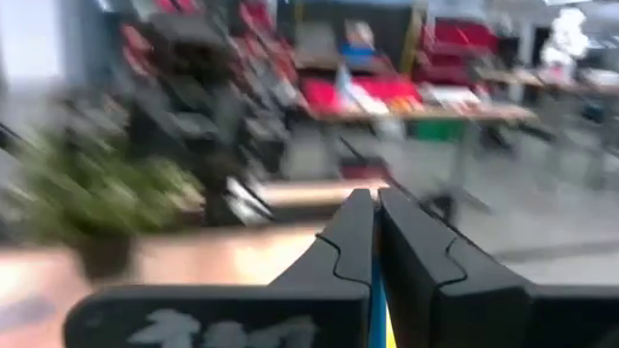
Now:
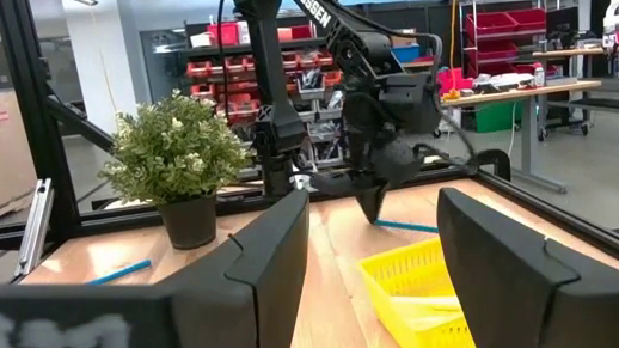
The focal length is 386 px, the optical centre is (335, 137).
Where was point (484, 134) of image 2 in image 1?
[424, 144]
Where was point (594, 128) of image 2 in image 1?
[521, 153]
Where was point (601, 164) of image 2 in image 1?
[524, 187]
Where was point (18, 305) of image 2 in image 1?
on the gripper
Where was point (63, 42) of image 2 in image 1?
out of view
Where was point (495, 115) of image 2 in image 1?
[436, 127]
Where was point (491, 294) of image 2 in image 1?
on the gripper
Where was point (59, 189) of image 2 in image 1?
out of view
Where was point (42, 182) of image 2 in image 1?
out of view
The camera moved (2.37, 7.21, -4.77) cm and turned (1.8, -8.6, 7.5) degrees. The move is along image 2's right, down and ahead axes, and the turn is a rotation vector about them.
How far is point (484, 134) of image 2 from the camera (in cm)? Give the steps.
Same point in image 1: (424, 144)
Lens distortion: small
Corrected for the turn = (424, 144) rotated by (-1.8, 8.6, -7.5) degrees = (489, 141)
Disparity in y = 141 - 134 = 7 px, too small to triangulate
Estimated depth ≈ 421.6 cm
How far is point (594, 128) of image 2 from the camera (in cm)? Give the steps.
Same point in image 1: (521, 153)
Lens distortion: small
Corrected for the turn = (521, 153) rotated by (-1.8, 8.6, -7.5) degrees = (600, 136)
Disparity in y = 136 - 128 = 8 px, too small to triangulate
Estimated depth ≈ 449.6 cm
